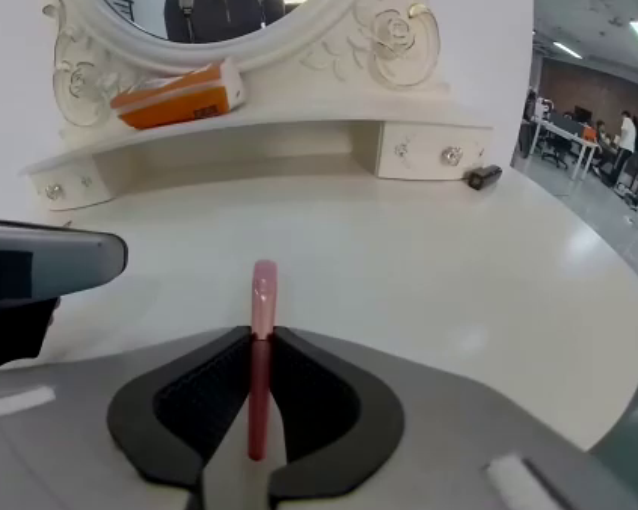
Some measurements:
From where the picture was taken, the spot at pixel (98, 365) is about 101mm away.
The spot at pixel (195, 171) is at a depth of 308mm.
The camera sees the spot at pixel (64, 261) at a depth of 59mm.
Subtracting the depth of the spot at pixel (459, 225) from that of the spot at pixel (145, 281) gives -73mm.
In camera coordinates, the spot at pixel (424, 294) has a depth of 165mm.
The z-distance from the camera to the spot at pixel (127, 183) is 266mm.
